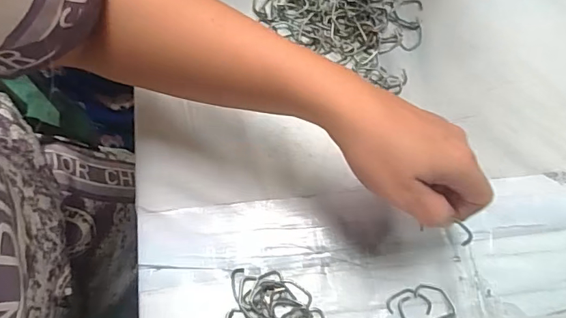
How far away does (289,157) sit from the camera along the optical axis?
0.396 m

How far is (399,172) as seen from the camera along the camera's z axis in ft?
0.901

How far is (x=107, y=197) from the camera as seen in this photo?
0.491 m

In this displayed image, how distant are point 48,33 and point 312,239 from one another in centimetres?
23.3

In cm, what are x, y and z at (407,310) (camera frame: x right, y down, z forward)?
(9.4, 11.5, 35.2)

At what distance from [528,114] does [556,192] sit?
0.073 meters

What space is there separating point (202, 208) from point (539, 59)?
33.8 centimetres

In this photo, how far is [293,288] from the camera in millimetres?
355

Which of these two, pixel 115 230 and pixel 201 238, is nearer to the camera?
pixel 201 238

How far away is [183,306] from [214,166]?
0.113 meters

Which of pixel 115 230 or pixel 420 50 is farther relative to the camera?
pixel 115 230

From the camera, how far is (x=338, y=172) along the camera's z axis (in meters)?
0.393

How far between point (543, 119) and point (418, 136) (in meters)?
0.204

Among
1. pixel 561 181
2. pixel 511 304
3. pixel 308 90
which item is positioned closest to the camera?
pixel 308 90

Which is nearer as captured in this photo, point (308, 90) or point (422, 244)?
point (308, 90)

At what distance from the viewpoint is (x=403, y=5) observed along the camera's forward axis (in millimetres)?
454

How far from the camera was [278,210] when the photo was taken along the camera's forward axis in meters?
0.379

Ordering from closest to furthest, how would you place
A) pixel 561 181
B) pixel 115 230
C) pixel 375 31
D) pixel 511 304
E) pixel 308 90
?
pixel 308 90, pixel 511 304, pixel 561 181, pixel 375 31, pixel 115 230

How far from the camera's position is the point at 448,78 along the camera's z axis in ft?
1.394

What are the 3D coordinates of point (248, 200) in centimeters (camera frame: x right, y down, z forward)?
(-2.9, 3.4, 38.1)

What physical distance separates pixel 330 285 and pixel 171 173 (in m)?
0.159

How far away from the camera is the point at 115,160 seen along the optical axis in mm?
525

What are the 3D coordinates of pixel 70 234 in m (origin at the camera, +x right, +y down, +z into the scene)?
(-0.211, 0.075, 0.464)
